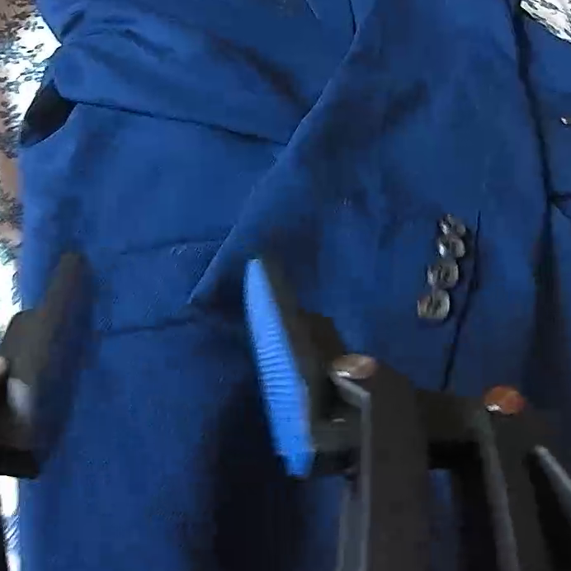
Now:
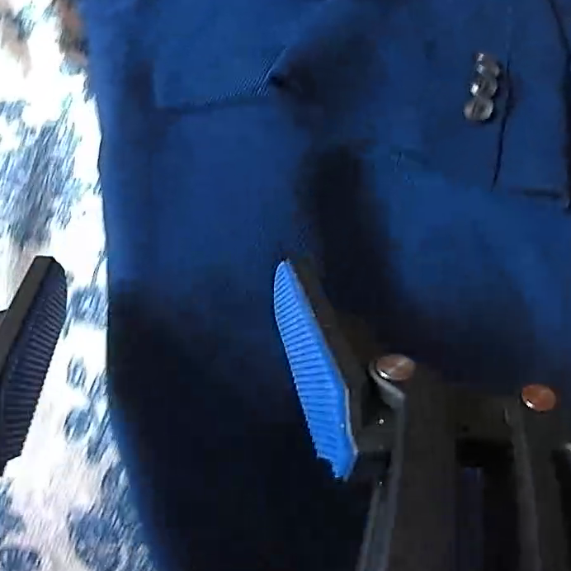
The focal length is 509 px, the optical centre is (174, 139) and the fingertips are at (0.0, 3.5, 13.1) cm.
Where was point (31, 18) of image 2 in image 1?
out of view
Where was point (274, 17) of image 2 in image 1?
[220, 183]
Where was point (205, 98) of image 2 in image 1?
[132, 311]
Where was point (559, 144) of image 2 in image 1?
[523, 341]
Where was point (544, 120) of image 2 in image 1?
[510, 309]
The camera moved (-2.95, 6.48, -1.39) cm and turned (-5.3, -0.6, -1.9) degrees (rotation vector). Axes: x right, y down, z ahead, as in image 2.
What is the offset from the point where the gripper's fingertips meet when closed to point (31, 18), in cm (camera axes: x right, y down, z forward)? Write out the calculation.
Same point in image 1: out of view, so can't triangulate
Estimated depth: about 30.4 cm
Right of the camera: about -9.0 cm
Down from the camera: about -7.6 cm
Offset = (right, down, depth) - fingertips = (-9.0, -7.6, 30.4) - (0.0, 3.5, 13.1) = (-9.0, -11.1, 17.3) cm
Would the fingertips close on that exact spot? no
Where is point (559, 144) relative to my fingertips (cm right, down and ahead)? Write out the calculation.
Same point in image 1: (523, 341)
Lens distortion: too large to triangulate
Estimated depth: about 17.1 cm
Right of the camera: about 16.4 cm
Down from the camera: about 0.2 cm
Offset = (right, down, depth) - fingertips = (16.4, 0.2, 17.1) - (0.0, 3.5, 13.1) = (16.4, -3.3, 4.0) cm
Would the fingertips close on that exact spot? no
